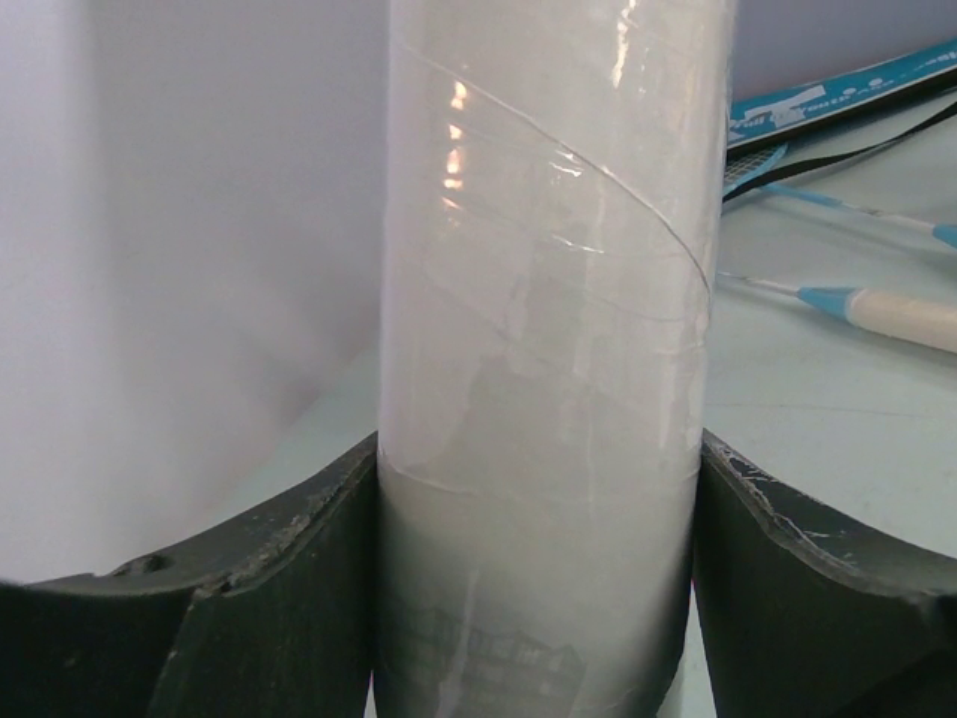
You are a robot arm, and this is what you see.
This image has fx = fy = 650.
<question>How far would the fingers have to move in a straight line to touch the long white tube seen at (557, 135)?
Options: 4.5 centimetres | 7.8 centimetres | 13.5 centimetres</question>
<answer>7.8 centimetres</answer>
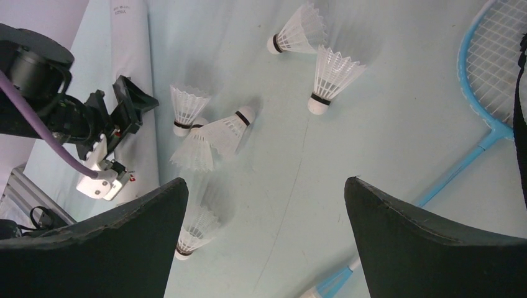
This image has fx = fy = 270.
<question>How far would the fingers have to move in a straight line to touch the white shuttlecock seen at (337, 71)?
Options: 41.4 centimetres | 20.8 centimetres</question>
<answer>20.8 centimetres</answer>
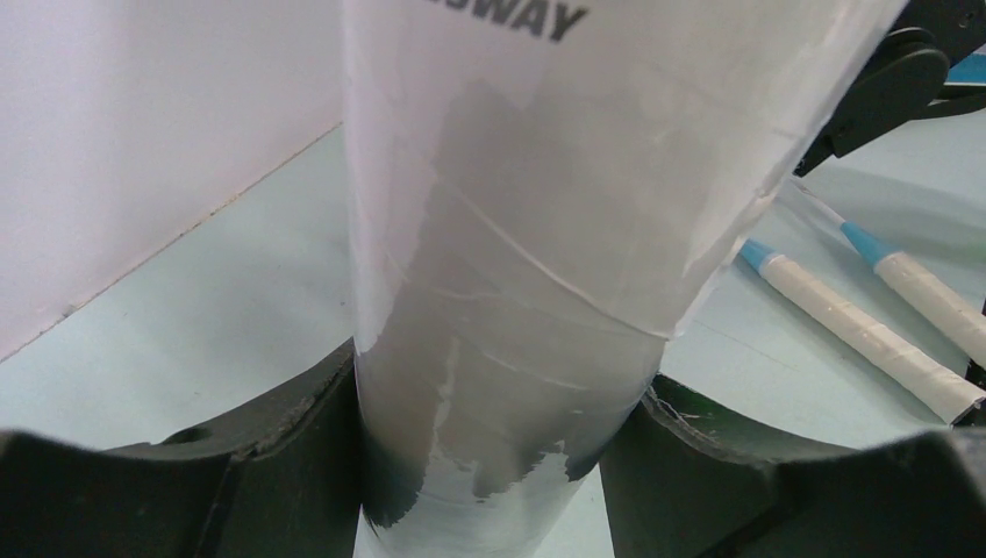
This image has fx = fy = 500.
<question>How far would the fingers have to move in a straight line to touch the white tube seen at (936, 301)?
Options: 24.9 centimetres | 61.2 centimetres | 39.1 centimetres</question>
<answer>39.1 centimetres</answer>
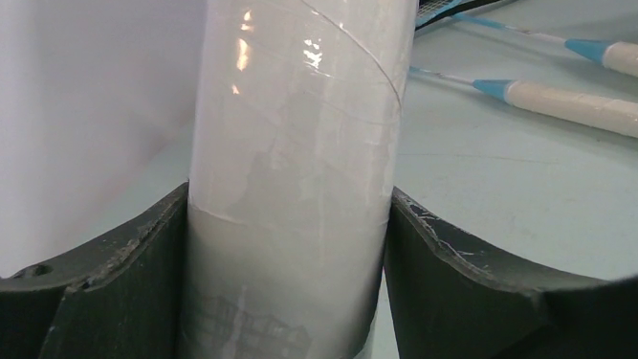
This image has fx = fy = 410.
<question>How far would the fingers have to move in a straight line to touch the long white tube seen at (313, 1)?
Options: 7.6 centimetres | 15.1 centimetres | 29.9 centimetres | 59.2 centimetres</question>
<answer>7.6 centimetres</answer>
